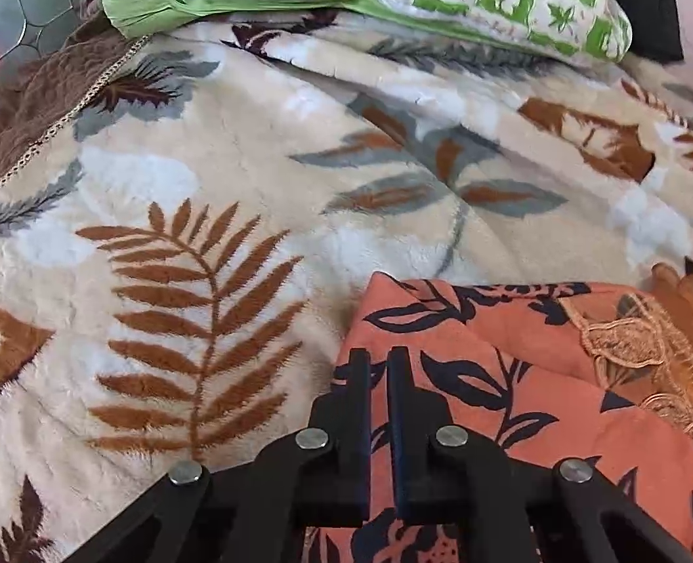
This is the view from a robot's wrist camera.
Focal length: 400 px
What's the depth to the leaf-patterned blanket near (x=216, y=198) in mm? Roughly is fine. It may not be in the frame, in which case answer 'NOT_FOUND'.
about 229 millimeters
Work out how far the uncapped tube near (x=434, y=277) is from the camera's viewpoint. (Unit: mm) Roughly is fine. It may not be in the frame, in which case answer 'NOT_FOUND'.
NOT_FOUND
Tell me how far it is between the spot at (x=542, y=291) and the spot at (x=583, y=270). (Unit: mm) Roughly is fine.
about 48 millimeters
